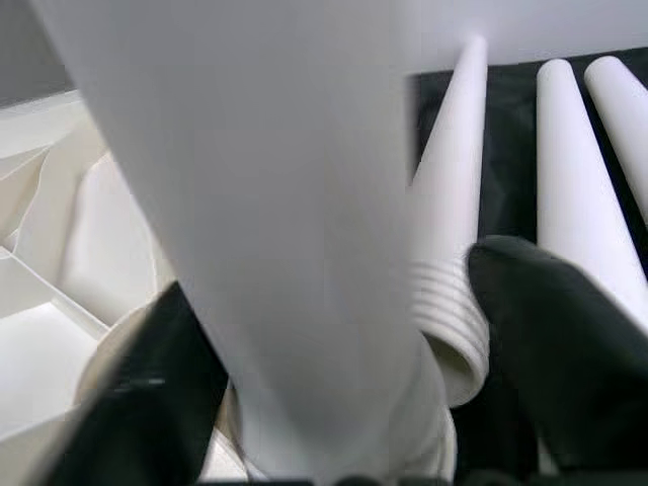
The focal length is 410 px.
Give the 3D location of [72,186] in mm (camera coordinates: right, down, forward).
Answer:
(-210, -42, 338)

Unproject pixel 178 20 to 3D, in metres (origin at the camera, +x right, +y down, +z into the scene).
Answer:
(-0.014, -0.021, 0.040)

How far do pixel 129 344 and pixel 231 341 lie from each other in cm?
1.8

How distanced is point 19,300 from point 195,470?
9.21 inches

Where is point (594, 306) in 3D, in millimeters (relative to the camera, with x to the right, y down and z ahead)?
(42, 11, 64)

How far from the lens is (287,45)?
0.04 meters

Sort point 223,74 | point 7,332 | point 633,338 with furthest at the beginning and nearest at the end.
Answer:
point 7,332 → point 633,338 → point 223,74

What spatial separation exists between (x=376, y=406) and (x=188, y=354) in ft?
0.10

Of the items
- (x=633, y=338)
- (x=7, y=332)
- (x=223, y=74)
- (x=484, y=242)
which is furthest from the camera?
(x=7, y=332)

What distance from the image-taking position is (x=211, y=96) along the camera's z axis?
42 millimetres

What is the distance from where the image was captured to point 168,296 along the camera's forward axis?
0.07 meters

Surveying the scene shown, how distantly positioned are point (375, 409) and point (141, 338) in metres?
0.04

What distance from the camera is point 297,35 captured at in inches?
1.67

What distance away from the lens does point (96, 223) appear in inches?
12.12

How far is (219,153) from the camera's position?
1.77 inches

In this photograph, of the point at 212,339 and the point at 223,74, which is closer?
the point at 223,74

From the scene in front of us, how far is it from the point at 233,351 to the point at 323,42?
4.6 cm

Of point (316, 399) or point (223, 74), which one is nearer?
point (223, 74)

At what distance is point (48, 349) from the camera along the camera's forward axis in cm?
21.1

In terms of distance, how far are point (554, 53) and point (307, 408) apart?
44.3 centimetres

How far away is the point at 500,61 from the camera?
0.40 meters

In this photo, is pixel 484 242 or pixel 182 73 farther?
pixel 484 242

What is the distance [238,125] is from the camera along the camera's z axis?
4.3 centimetres
